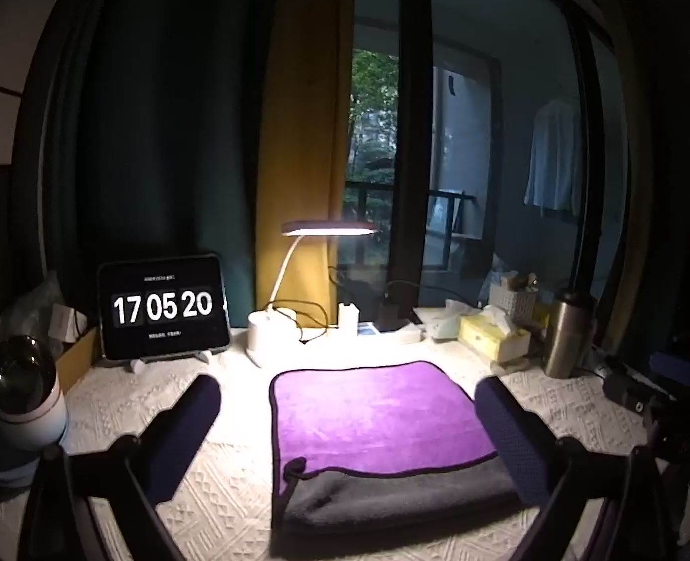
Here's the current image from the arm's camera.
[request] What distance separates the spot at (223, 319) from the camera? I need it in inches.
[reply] Approximately 20.9in
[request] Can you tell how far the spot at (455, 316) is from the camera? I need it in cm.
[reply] Approximately 64.1cm
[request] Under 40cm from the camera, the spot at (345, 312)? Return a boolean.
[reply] False
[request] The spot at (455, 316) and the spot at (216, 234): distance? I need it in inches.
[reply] Approximately 20.7in
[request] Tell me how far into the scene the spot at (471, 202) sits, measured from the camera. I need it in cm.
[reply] Approximately 237.4cm
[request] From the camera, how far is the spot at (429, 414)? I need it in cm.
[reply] Approximately 39.3cm
